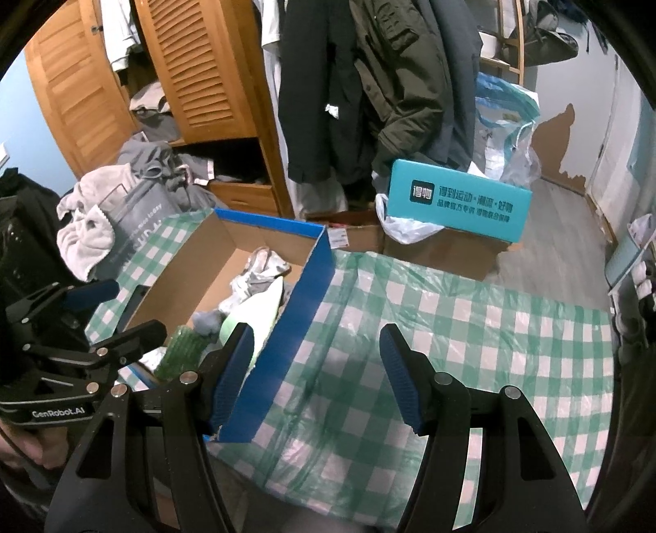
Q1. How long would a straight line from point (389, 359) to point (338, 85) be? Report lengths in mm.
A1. About 615 millimetres, straight-line.

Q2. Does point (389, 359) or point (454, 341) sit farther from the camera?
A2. The more distant is point (454, 341).

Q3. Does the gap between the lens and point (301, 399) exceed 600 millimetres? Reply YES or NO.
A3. NO

